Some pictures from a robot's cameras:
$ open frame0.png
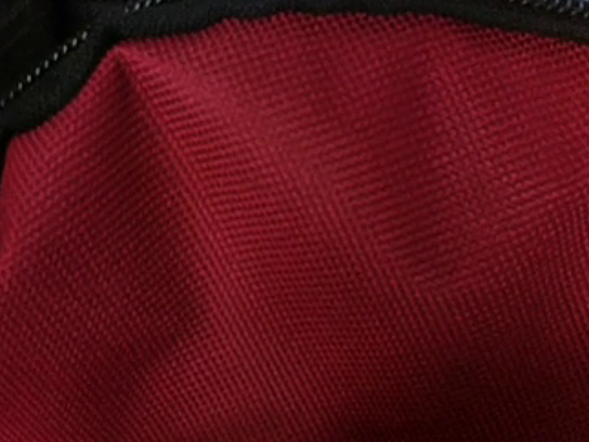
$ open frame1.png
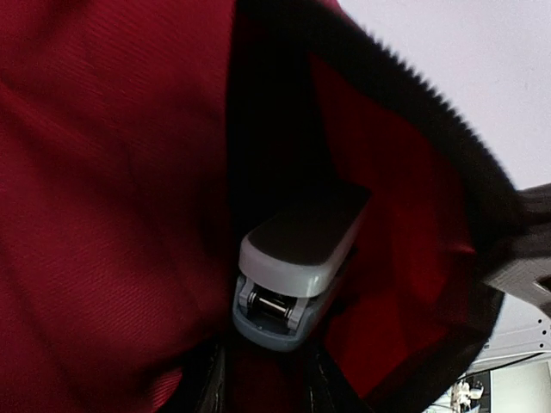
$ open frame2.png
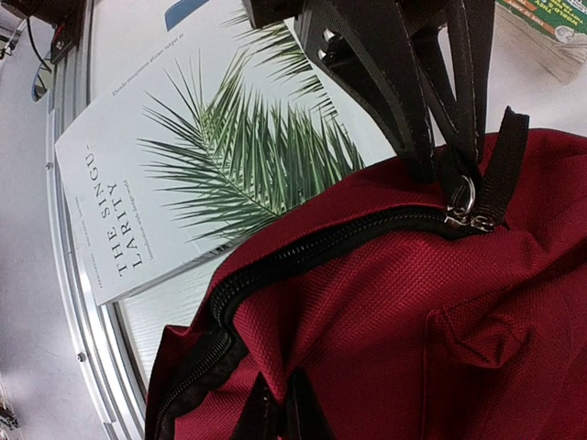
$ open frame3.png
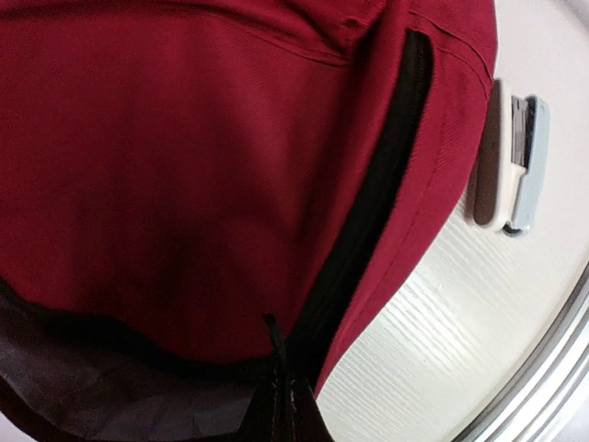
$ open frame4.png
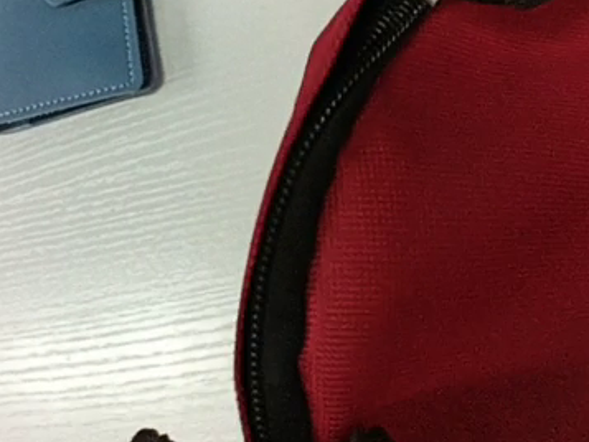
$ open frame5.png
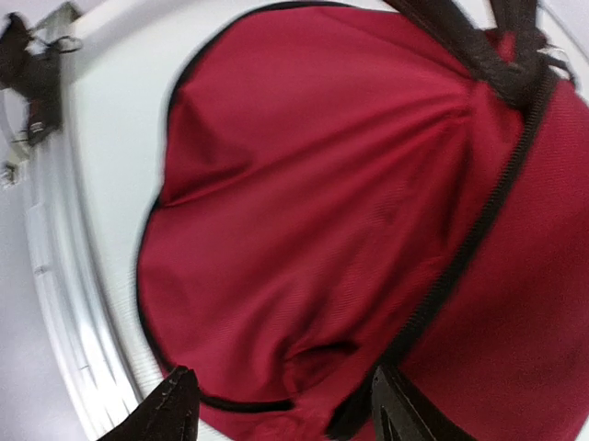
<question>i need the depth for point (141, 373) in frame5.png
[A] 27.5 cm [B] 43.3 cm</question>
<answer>[A] 27.5 cm</answer>
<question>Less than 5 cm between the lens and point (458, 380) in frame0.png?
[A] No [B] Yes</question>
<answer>[A] No</answer>
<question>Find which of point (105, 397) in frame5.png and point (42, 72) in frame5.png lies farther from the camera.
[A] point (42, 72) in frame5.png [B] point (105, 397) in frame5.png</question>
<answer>[A] point (42, 72) in frame5.png</answer>
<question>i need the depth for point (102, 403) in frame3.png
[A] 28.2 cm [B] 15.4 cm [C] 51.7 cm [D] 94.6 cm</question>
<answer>[B] 15.4 cm</answer>
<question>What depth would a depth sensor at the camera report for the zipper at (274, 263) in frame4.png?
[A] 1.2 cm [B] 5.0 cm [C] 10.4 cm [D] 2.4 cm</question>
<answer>[C] 10.4 cm</answer>
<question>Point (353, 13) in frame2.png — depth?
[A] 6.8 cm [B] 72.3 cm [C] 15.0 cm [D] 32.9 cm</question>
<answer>[A] 6.8 cm</answer>
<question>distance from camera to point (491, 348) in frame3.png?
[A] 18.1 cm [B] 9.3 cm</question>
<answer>[A] 18.1 cm</answer>
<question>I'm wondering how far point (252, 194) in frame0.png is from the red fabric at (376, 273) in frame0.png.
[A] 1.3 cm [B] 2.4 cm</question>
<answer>[B] 2.4 cm</answer>
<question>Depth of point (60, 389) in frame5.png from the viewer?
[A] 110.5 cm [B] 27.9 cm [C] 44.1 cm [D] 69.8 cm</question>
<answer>[B] 27.9 cm</answer>
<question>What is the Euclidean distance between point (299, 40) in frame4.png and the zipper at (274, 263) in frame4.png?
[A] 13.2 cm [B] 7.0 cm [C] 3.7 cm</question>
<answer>[A] 13.2 cm</answer>
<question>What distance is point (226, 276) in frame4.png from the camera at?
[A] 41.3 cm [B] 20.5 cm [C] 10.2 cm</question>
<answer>[B] 20.5 cm</answer>
